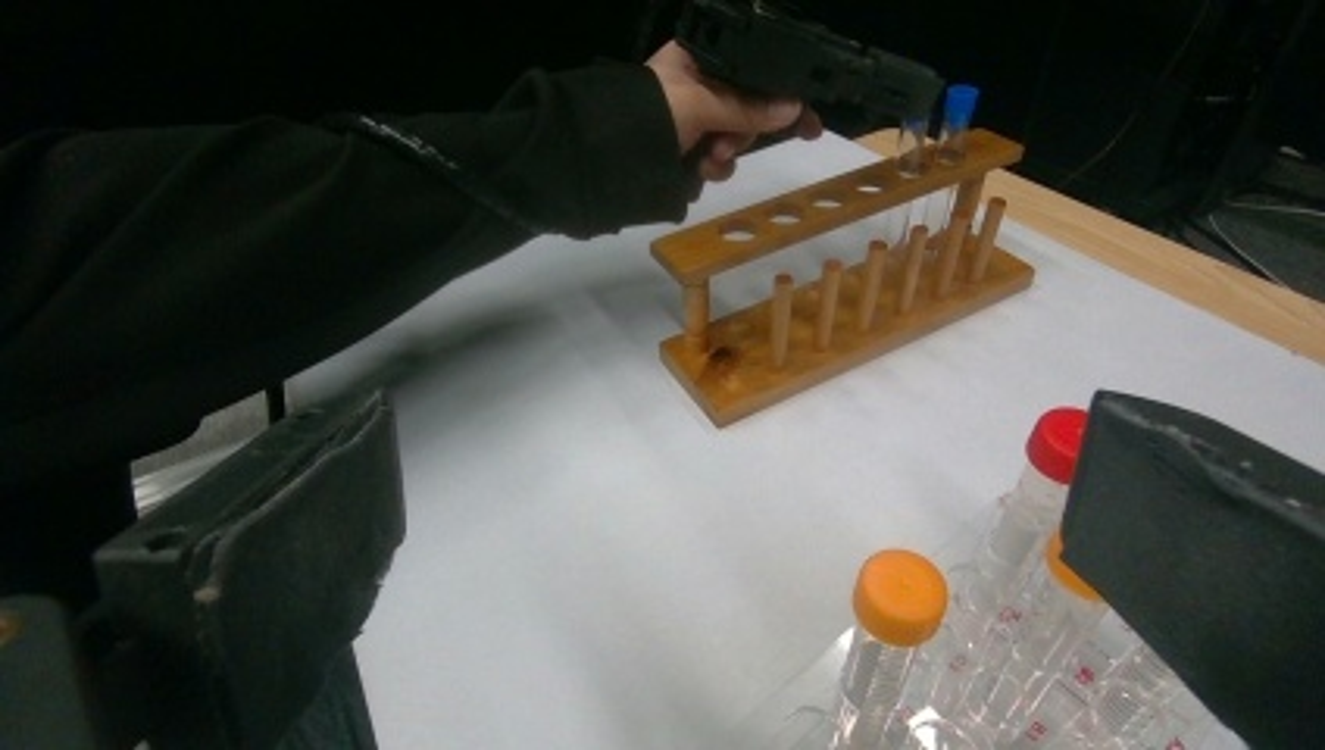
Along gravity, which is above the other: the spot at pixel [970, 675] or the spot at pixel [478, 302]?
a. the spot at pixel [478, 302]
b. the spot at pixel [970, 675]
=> b
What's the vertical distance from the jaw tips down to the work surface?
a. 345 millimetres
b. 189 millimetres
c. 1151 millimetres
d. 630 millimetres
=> b
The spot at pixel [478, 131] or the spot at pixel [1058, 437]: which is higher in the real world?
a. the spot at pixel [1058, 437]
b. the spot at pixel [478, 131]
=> b
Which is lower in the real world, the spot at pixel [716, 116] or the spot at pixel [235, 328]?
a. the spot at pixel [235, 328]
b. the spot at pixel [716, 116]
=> a
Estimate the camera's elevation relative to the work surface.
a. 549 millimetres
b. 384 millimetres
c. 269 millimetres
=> c
